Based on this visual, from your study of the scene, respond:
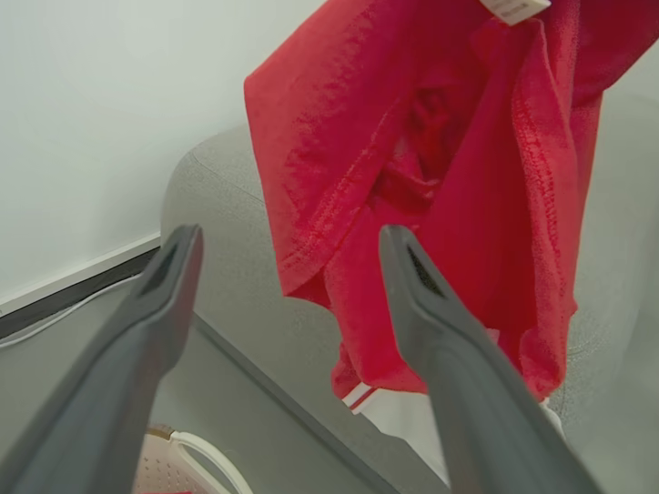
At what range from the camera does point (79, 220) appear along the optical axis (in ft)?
2.053

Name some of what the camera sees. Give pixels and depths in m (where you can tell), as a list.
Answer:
- seat (221, 220): 0.488 m
- red garment (421, 128)
- basket (203, 475): 0.408 m

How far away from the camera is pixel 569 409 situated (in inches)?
14.41

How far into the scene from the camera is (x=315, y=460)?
0.561m

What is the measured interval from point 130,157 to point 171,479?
1.483 ft

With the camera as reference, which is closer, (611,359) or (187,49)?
(611,359)

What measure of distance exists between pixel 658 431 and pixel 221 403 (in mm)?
623

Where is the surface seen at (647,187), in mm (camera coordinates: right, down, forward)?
(419, -79, 622)

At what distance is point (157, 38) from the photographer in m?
0.590

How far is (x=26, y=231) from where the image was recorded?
56.4cm

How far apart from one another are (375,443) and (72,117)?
1.759ft

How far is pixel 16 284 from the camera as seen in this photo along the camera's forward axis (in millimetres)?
589

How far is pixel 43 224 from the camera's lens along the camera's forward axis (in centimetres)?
57.9

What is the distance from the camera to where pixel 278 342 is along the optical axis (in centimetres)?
48.7

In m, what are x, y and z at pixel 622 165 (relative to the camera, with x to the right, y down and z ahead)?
(0.397, -0.112, 0.638)

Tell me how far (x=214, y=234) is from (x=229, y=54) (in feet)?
1.237

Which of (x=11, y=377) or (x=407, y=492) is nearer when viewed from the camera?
(x=407, y=492)
